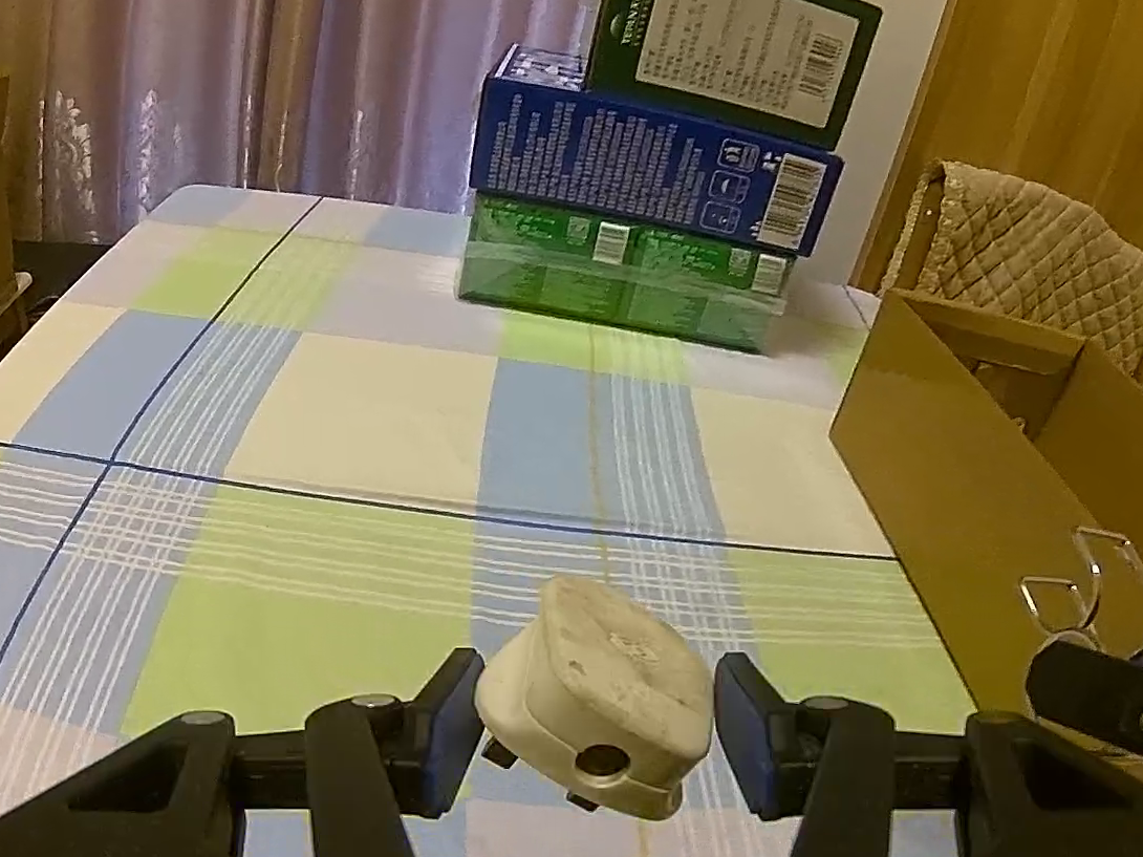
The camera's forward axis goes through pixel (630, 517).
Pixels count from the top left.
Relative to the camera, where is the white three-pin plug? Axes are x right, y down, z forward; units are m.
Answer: (-0.001, 0.038, 0.128)
